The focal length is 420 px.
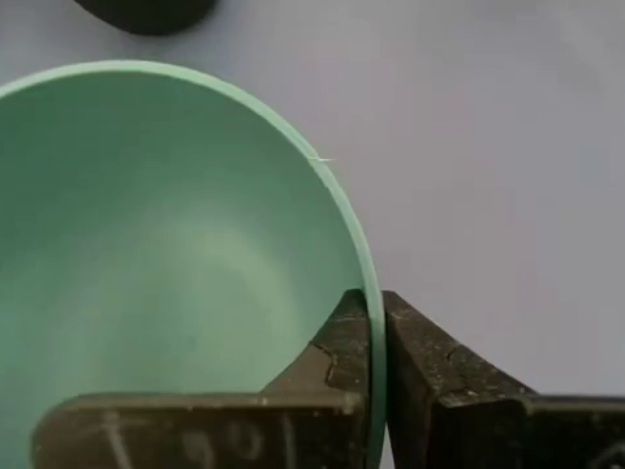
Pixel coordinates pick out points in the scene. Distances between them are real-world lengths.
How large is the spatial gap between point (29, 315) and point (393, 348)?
126mm

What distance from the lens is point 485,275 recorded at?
20.3cm

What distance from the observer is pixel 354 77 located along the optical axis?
25.0 centimetres

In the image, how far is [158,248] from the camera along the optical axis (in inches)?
5.85

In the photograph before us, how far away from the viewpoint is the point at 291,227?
5.25 inches

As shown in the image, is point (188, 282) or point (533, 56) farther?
point (533, 56)

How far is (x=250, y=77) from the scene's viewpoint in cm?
25.7

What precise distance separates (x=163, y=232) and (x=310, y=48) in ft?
0.552

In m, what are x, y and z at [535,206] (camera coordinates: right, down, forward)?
(0.116, -0.014, 0.213)

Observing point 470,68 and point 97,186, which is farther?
point 470,68

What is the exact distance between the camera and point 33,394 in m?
0.139

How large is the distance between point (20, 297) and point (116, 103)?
0.074 m

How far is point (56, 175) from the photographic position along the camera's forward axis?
0.132 m

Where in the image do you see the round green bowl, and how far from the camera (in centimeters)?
(120, 272), 14.9 centimeters

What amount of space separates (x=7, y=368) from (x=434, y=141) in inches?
8.35

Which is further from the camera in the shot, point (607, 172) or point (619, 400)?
point (607, 172)

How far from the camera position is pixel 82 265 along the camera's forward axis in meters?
0.147

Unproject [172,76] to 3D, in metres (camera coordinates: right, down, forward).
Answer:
(-0.035, -0.040, 0.106)
